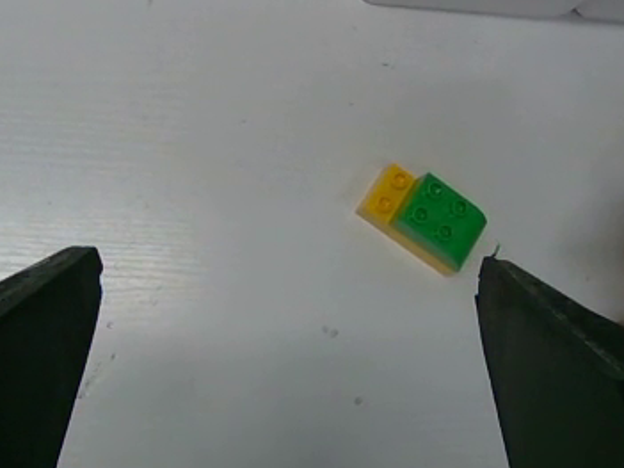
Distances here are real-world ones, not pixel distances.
- What is the Euclidean distance between the spot at pixel x=495, y=246 and the spot at pixel x=424, y=394? A rough figure will do.
- 4 inches
- Does the gap between the lens and the spot at pixel x=571, y=459 exceed 7 inches? Write 1 for yes and 0 for no.
- 0
- depth from camera for the spot at pixel x=495, y=246
A rough figure will do.
- 16 inches
